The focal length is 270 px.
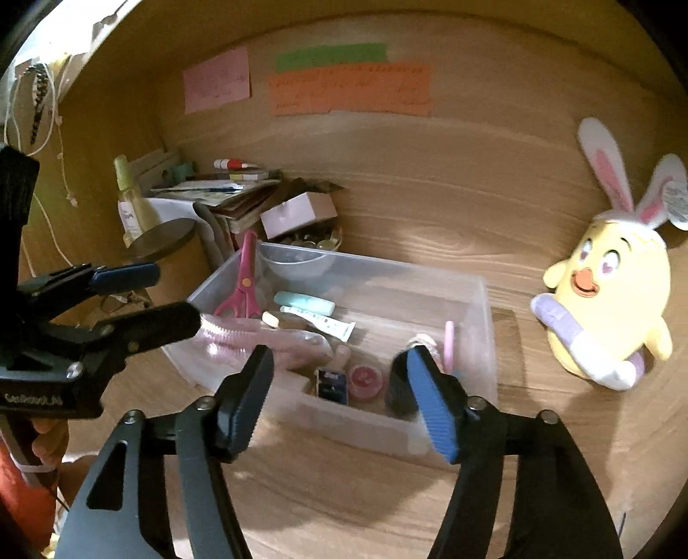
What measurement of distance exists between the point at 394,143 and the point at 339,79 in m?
0.105

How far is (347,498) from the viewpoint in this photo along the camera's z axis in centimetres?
15.0

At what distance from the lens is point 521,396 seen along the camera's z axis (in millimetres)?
199

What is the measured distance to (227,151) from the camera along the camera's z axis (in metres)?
0.354

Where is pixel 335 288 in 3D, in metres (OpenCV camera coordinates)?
(-0.004, 0.003, 0.296)

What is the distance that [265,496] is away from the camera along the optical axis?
0.149m

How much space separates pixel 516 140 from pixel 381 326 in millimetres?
264

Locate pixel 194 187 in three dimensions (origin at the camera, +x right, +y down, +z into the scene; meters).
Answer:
(-0.189, -0.129, 0.293)

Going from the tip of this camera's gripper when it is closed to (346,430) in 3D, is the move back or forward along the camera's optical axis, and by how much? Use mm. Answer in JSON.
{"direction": "forward", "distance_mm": 33}

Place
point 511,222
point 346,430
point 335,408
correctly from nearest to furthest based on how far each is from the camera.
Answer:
point 335,408, point 346,430, point 511,222

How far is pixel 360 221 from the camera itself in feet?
1.150

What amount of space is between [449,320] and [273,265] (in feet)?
0.682

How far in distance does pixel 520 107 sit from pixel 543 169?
7.5 centimetres

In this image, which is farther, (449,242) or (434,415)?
(449,242)

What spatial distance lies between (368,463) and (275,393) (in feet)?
0.314

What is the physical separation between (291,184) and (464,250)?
0.765 ft

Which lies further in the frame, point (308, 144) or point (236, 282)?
point (308, 144)

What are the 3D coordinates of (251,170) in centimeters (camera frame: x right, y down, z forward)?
(-12.5, -16.6, 34.1)

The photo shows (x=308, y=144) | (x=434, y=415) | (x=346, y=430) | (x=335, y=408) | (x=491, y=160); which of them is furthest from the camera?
(x=308, y=144)

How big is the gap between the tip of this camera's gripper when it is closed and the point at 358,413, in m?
0.038

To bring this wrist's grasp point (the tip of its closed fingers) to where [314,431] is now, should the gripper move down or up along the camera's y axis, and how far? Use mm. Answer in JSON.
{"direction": "down", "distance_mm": 84}

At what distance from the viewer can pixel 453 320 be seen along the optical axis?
10.36 inches

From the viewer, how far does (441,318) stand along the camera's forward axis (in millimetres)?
269

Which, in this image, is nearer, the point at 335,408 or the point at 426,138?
the point at 335,408

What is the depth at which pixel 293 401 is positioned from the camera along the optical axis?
153mm

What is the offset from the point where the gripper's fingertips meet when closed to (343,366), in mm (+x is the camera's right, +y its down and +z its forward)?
(3, 37, 105)

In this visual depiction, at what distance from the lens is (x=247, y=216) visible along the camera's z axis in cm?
30.3
